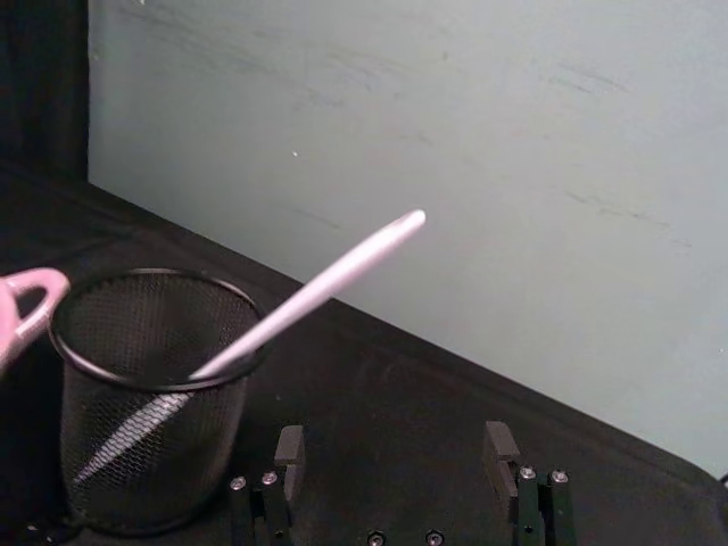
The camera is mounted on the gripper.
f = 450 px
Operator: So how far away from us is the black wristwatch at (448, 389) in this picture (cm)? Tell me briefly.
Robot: I can't see the black wristwatch here.
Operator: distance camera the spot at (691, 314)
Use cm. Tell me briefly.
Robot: The spot at (691, 314) sits about 64.2 cm away.
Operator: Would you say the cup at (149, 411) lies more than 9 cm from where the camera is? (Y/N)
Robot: Y
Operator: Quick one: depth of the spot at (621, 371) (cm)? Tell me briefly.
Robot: It's roughly 70.4 cm from the lens.
